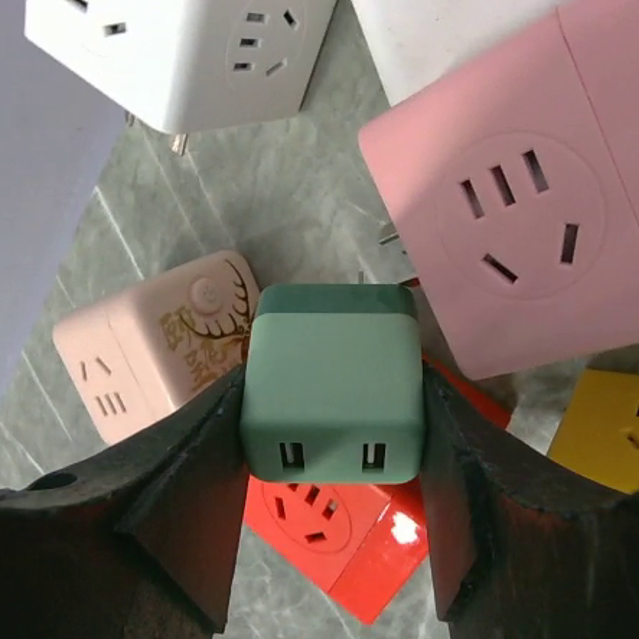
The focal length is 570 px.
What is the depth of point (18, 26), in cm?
16.9
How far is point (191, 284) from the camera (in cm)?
19.5
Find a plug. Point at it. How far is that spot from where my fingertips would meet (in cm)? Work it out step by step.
Where the fingertips would meet: pixel (335, 380), depth ~ 14.9 cm
Plug: pixel (211, 46), depth ~ 13.6 cm
Forward = object depth - fingertip depth = 13.6 - 14.9 = -1.3 cm
Right of the fingertips ~ -3.0 cm
Down from the fingertips ~ -8.2 cm
Distance = sqrt(forward**2 + right**2 + down**2) = sqrt((-1.3)**2 + (-3.0)**2 + (-8.2)**2) = 8.8 cm
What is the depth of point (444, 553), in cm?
9.8
